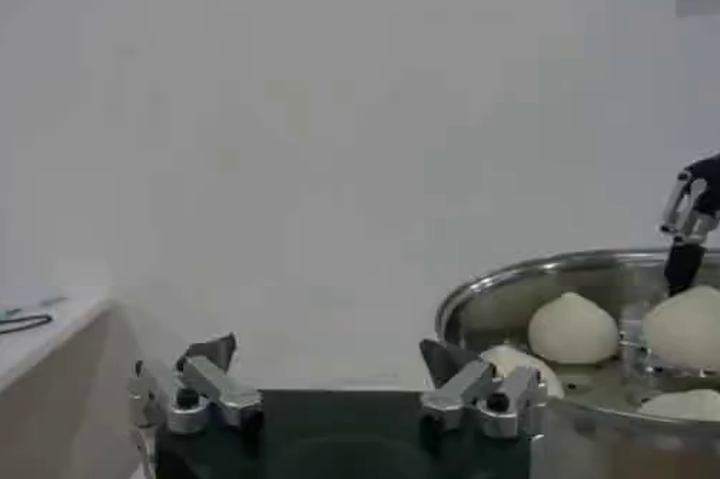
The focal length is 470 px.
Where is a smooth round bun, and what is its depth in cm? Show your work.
Pixel: (571, 326)
Edge pixels: (573, 293), (573, 363)
Apparent size = 363 − 293 = 70 px
Physical size ≈ 6.2 cm
Distance from the camera = focal length × physical size / apparent size = 470 × 6.2 / 70 = 41.6 cm
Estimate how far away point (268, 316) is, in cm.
76.1
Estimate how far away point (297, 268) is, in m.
0.74
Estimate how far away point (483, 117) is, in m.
0.67
